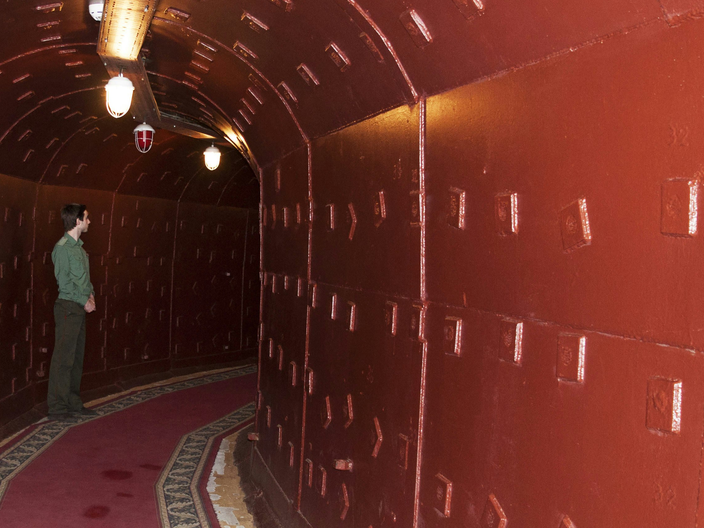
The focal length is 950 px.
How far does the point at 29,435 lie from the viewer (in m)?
9.04

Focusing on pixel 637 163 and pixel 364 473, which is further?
pixel 364 473

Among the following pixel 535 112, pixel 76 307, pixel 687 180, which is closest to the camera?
pixel 687 180

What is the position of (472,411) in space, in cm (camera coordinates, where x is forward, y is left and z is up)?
(362, -44, -55)

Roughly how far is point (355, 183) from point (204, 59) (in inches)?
83.2

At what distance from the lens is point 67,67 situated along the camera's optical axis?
7304 mm

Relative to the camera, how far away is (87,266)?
391 inches

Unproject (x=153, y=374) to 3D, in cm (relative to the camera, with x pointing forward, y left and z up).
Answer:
(1295, 275, -154)

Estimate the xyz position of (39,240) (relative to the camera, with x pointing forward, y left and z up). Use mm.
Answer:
(10104, 3417, 262)

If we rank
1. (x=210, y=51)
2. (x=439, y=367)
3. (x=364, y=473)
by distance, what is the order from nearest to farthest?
(x=439, y=367)
(x=364, y=473)
(x=210, y=51)

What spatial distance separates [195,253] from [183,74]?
661 cm

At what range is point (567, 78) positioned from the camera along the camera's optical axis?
300 centimetres

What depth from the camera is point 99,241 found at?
1143 centimetres

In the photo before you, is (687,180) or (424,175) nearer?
(687,180)

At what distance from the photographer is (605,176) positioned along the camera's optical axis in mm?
2808

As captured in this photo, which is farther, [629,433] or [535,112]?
[535,112]

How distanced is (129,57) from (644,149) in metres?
4.46

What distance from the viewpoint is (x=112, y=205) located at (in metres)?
11.7

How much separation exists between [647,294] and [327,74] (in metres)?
2.79

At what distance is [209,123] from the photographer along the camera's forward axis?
9647mm

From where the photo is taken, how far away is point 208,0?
523 centimetres

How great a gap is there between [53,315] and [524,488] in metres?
8.27

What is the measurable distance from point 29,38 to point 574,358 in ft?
14.9
